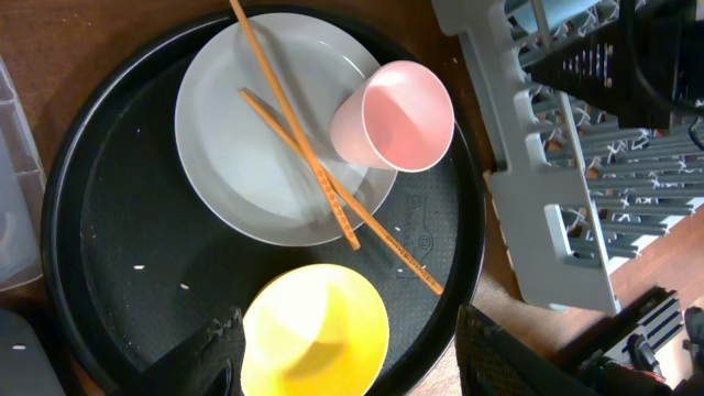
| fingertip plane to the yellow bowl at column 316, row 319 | 0.163 m. |
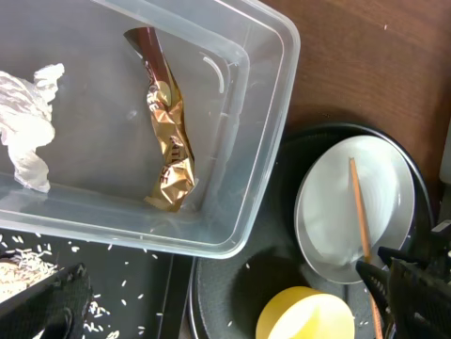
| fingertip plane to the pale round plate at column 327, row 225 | 0.243 m. |
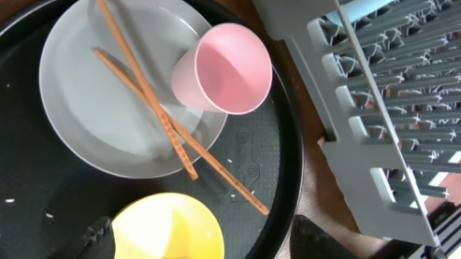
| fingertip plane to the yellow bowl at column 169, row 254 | 0.153 m. |
